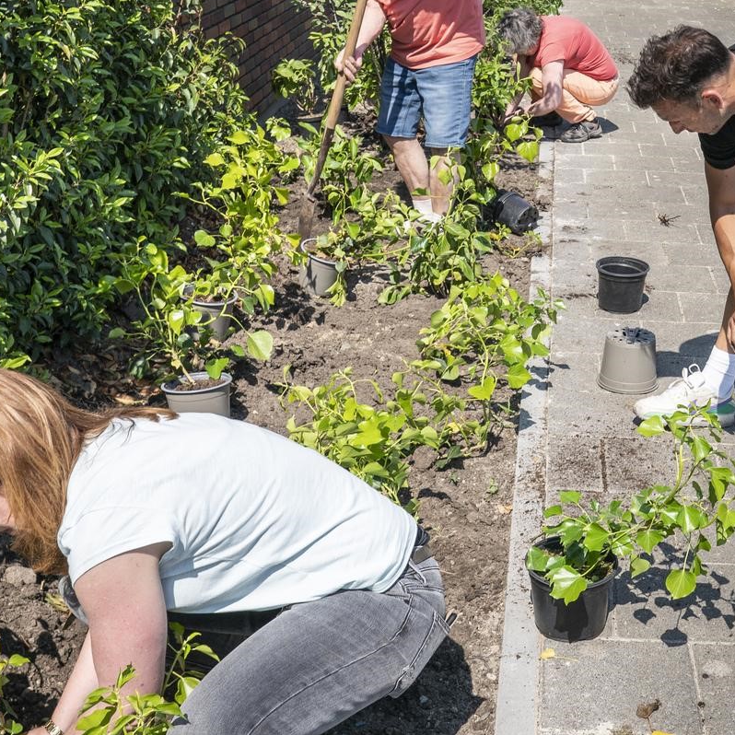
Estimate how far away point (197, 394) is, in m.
4.141
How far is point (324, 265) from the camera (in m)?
5.301
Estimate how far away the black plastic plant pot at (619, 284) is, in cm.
544.5
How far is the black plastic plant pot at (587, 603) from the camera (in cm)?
324.8
